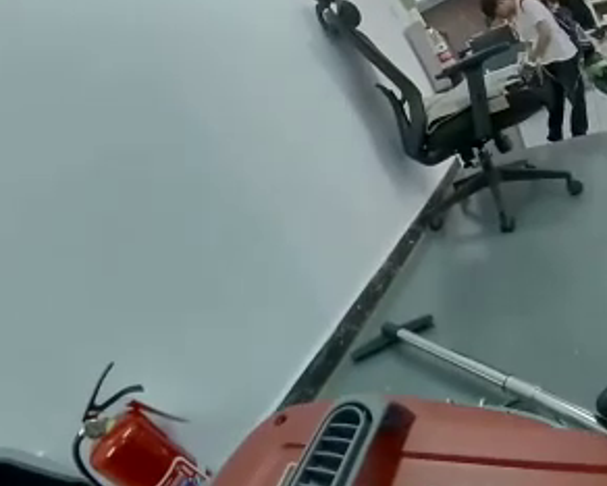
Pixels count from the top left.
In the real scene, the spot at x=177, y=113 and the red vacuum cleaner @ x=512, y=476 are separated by 0.881 metres, point to point.
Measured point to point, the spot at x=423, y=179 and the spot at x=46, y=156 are 1.604 metres apart.
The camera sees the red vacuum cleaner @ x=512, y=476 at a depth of 0.100 metres.
